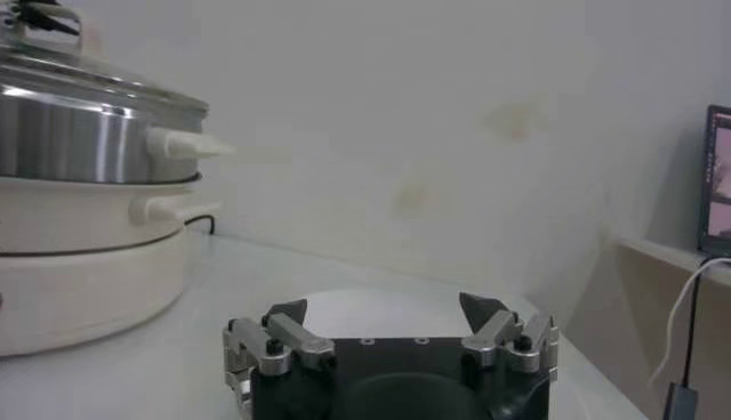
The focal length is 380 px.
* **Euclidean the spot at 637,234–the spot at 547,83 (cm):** 34.6
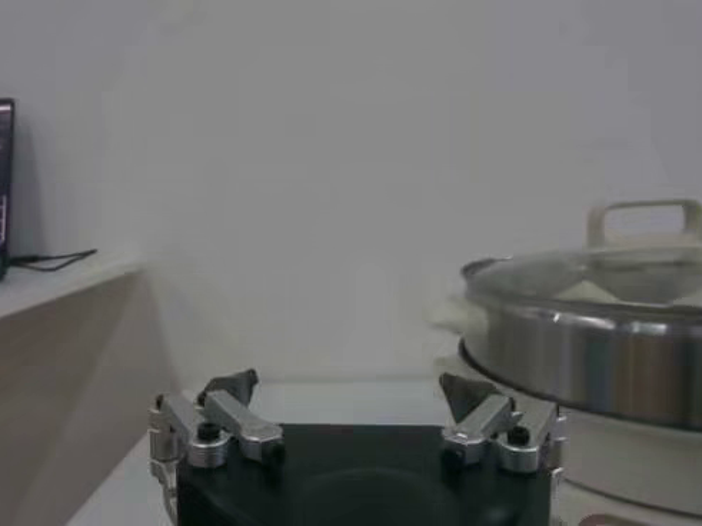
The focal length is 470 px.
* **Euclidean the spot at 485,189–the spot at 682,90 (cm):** 29.7
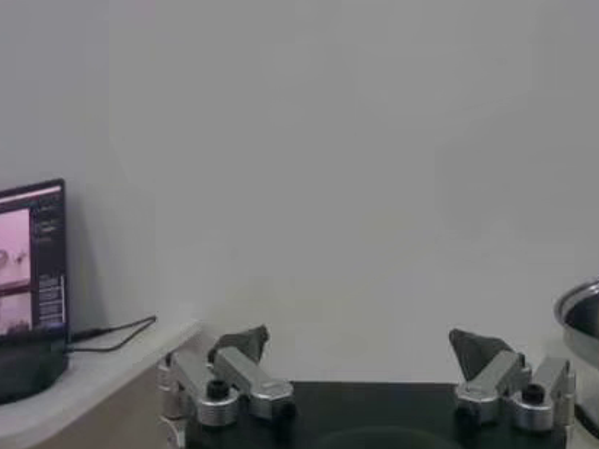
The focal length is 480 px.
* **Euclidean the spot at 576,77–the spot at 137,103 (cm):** 63.8
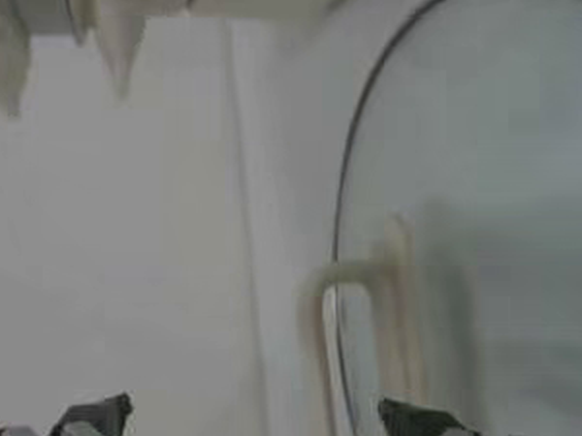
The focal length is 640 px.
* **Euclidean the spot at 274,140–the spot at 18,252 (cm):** 27.0
